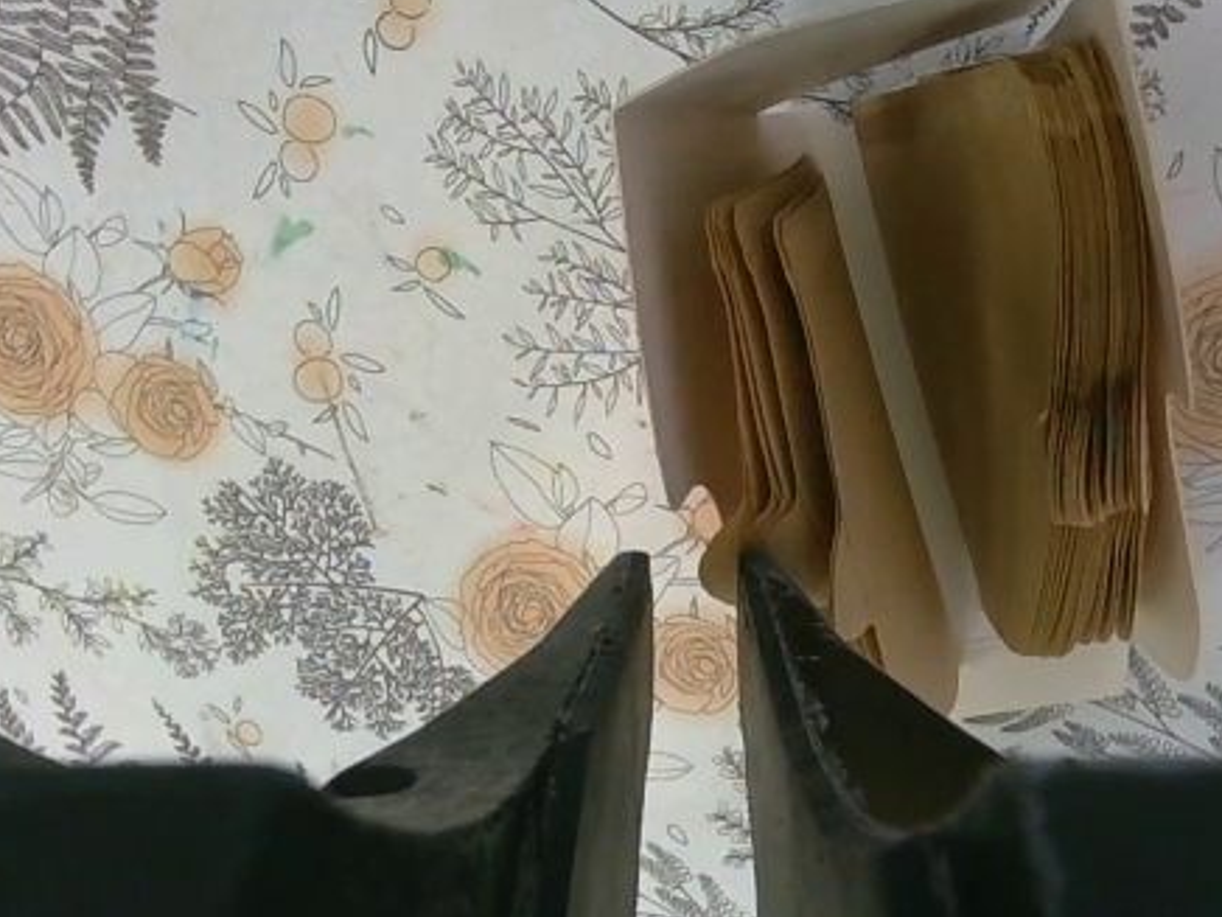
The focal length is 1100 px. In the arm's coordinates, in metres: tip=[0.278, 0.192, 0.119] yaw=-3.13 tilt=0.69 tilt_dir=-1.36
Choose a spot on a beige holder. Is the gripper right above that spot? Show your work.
Beige holder: pixel (948, 657)
Going straight down, the gripper lands at: (768, 437)
Gap right in the image ≈ 0.042 m
Gap up in the image ≈ -0.048 m
Image right, in the arm's axes = (cos(yaw), sin(yaw)) = (cos(-3.13), sin(-3.13)) = (-1.000, -0.012)
Image up, in the arm's axes = (-sin(yaw), cos(yaw)) = (0.012, -1.000)
Move = gap right · image right + gap up · image up = 0.042 · (-1.000, -0.012) + (-0.048) · (0.012, -1.000) = (-0.043, 0.047) m
New position = tip + move = (0.278, 0.192) + (-0.043, 0.047) = (0.235, 0.239) m
Distance to move = √((-0.043)² + 0.047²) = 0.064 m
Lined up (within 0.02 m)? 0.064 ≥ 0.02, so no
